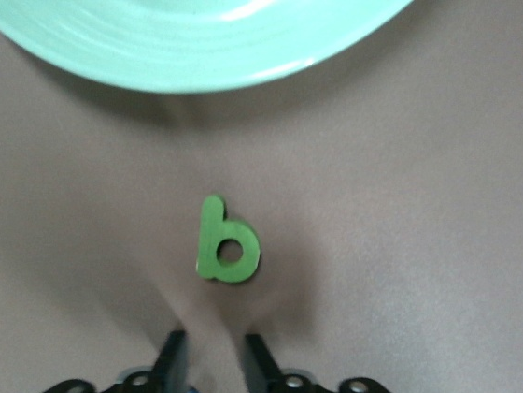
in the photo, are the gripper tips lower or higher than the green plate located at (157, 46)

lower

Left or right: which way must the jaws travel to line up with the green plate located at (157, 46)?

left

